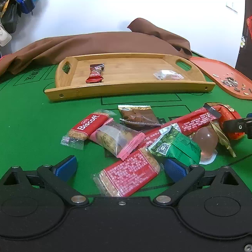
Prompt: Need depth of the wooden tray at pixel [128, 91] from the camera.
A: 27.3 centimeters B: 67.8 centimeters C: 106.9 centimeters D: 43.0 centimeters
Response: A: 27.3 centimeters

Prompt: the depth at the Biscoff pack at pixel [88, 126]?
A: 18.7 centimeters B: 11.4 centimeters
Response: A: 18.7 centimeters

Prompt: Q: distance between the brown cloth at pixel [103, 42] and the Biscoff pack at pixel [88, 126]?
A: 40.3 centimeters B: 20.9 centimeters C: 10.9 centimeters
Response: A: 40.3 centimeters

